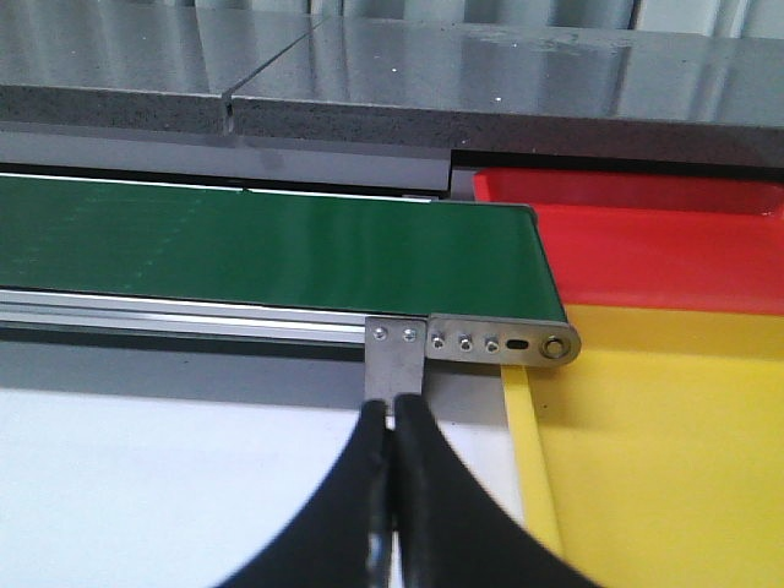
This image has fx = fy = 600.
From the wrist camera view, how far is the green conveyor belt from the fingertips, in centimetres? Number only.

33.2

Could you work out how far sideways the hand must move to line up with the yellow tray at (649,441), in centimetres? Number only. Count right as positive.

14.1

How far back from the lens is the yellow tray, in centimetres? Number only.

33.8

